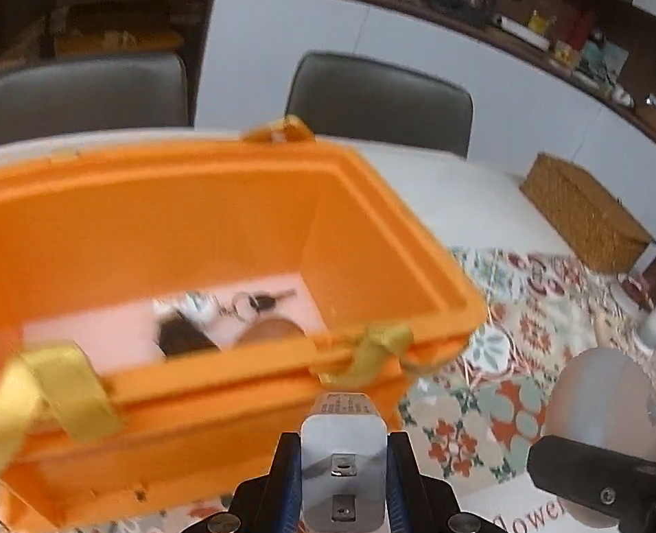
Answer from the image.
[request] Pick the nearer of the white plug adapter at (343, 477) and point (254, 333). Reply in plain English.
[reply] It's the white plug adapter at (343, 477).
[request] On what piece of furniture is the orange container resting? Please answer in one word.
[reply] Table
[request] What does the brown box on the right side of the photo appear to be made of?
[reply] The brown box appears to be made of a woven material such as wicker.
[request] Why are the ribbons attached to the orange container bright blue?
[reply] The ribbons attached to the orange container are not blue; they are a golden yellow.
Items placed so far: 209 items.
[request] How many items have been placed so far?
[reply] A total of 209 items have been placed so far.
